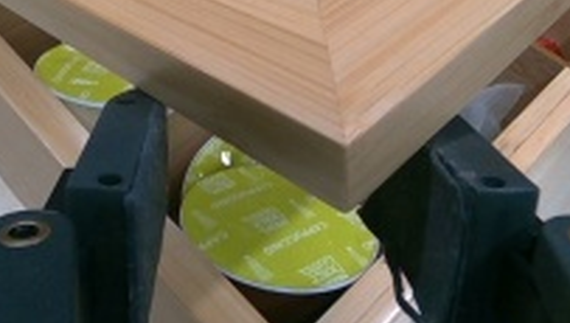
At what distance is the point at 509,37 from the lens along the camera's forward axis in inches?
3.51

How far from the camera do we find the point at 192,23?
3.40 inches

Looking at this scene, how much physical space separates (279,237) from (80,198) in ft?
0.300

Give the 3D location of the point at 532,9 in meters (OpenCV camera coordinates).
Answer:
(0.036, -0.022, 0.091)

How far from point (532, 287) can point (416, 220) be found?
0.058ft

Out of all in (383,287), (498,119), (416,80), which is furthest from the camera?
(498,119)

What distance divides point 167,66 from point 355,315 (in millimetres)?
85

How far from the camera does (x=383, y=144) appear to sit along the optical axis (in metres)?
0.076

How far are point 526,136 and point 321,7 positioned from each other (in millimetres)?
121

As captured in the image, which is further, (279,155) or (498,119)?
(498,119)

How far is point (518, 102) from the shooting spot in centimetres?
21.0

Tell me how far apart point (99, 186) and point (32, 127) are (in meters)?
0.097

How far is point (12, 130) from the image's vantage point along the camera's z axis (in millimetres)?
174

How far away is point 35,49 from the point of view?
0.663 ft

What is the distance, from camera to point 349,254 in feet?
0.524

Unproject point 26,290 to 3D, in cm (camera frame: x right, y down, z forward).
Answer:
(-2.6, 1.3, 5.9)

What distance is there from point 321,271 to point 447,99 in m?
0.078

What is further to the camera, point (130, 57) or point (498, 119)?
point (498, 119)

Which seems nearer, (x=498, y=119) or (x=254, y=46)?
(x=254, y=46)

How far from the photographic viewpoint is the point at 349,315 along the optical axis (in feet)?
0.482

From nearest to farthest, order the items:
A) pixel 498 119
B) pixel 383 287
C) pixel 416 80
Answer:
1. pixel 416 80
2. pixel 383 287
3. pixel 498 119

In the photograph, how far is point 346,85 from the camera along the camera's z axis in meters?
0.076

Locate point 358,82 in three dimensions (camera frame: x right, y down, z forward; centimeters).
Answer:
(0.9, -1.0, 7.6)
